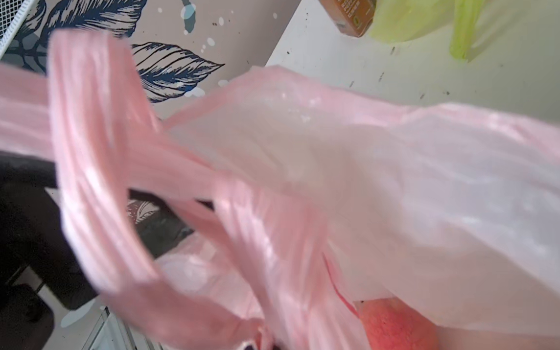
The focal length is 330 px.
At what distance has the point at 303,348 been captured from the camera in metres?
0.09

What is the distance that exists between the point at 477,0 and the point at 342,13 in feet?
0.57

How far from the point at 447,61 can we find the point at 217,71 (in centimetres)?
38.7

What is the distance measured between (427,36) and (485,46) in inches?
2.63

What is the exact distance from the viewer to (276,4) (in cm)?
64.1

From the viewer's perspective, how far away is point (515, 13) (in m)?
0.34

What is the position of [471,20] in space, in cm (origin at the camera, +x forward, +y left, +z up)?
(31.5, -17.5, 13.3)

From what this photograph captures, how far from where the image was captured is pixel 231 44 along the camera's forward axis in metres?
0.61

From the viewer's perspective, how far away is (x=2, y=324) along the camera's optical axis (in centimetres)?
10.0

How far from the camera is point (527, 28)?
0.33 m

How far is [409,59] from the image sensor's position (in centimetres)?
40.4

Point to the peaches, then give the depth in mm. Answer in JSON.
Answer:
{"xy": [400, 344], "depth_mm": 250}

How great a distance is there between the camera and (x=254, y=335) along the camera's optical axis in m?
0.09

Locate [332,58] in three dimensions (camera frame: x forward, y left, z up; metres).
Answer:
(0.486, -0.075, 0.158)
